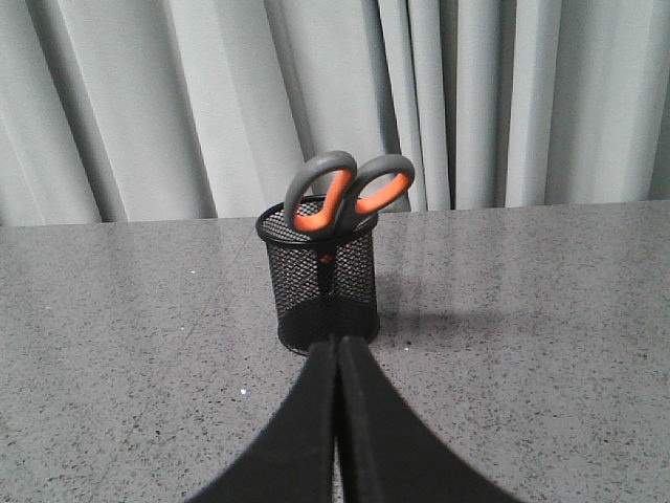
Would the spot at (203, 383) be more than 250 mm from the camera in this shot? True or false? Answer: True
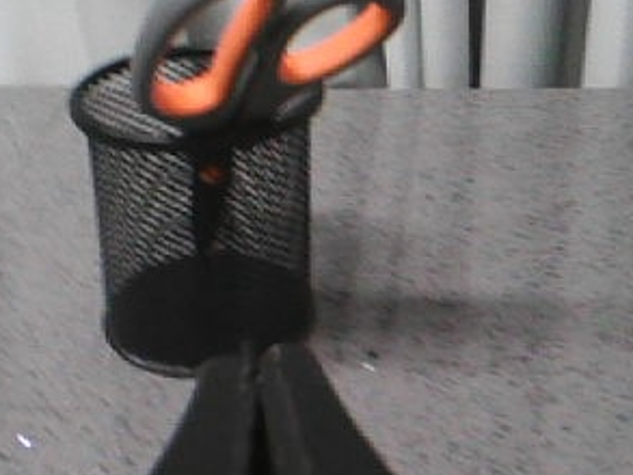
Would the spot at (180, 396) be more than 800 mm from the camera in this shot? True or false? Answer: False
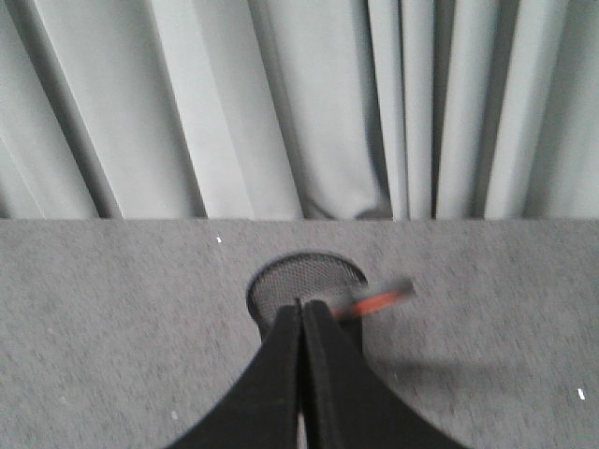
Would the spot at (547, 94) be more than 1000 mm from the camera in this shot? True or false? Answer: False
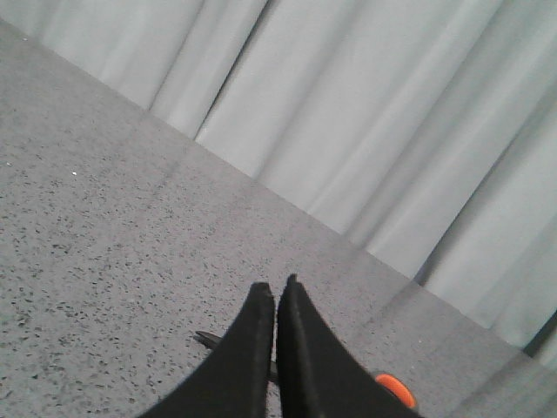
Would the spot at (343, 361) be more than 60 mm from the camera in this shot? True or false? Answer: True
